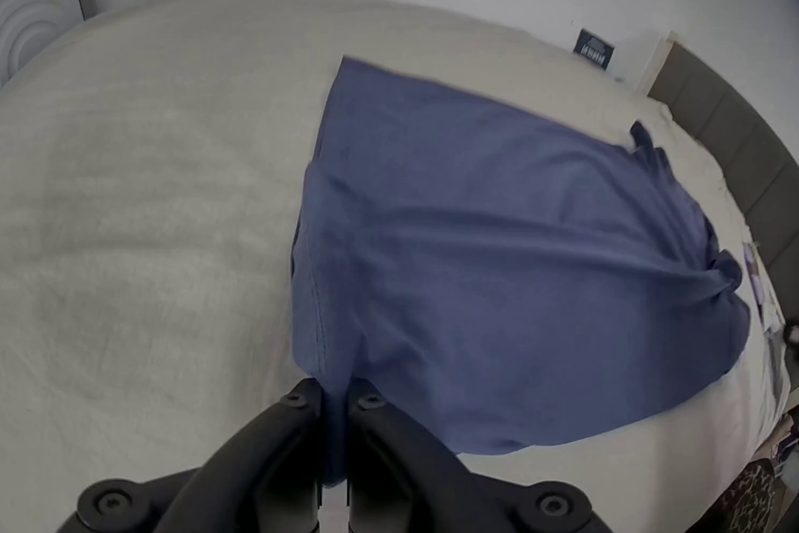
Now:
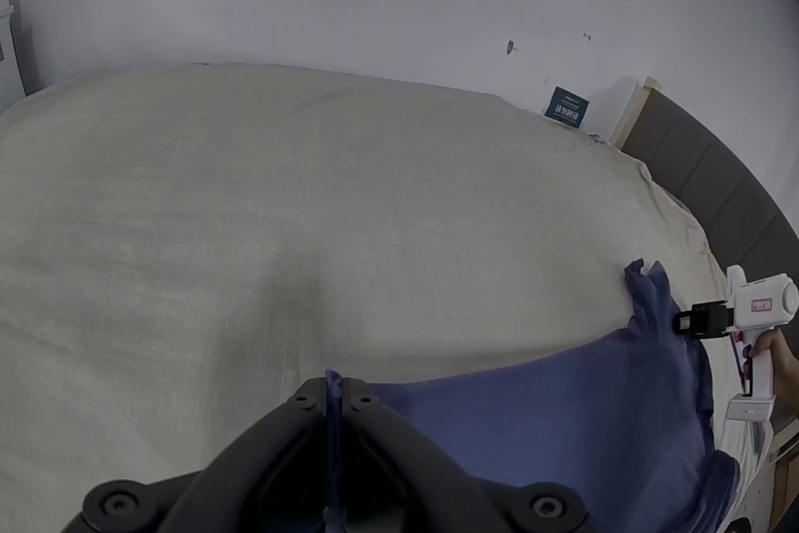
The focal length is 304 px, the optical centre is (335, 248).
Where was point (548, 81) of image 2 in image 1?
[574, 23]
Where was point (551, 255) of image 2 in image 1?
[554, 107]
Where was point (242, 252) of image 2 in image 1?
[305, 59]
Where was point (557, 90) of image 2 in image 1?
[583, 32]
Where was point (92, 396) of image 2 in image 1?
[176, 123]
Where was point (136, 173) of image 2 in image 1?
[216, 33]
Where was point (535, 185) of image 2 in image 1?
[546, 76]
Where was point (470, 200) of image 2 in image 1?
[484, 65]
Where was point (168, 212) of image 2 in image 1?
[247, 46]
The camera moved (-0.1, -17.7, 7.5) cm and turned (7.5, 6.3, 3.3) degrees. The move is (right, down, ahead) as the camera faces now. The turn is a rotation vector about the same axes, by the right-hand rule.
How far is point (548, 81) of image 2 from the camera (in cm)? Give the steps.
Match in image 1: (574, 23)
Lens distortion: too large to triangulate
Depth by eye ≈ 72.8 cm
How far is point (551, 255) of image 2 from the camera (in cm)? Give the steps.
Match in image 1: (554, 107)
Lens distortion: too large to triangulate
Depth by eye ≈ 30.8 cm
